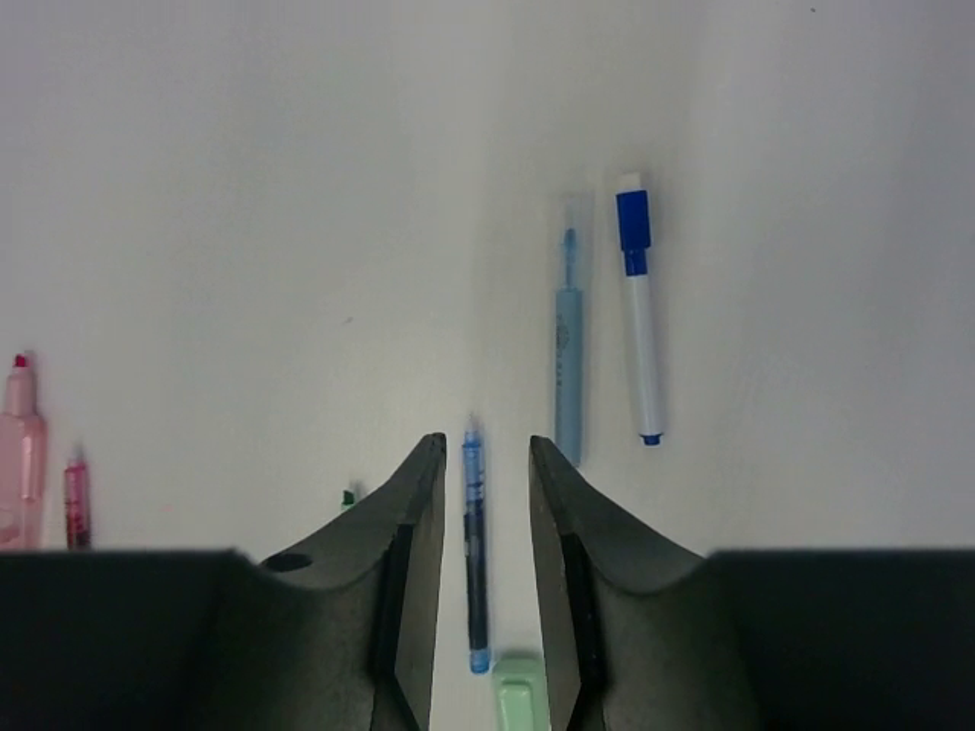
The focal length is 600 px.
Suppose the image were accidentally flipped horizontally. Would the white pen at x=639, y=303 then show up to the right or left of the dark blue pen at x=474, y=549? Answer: Left
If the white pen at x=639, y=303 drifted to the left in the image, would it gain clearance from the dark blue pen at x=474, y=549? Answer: No
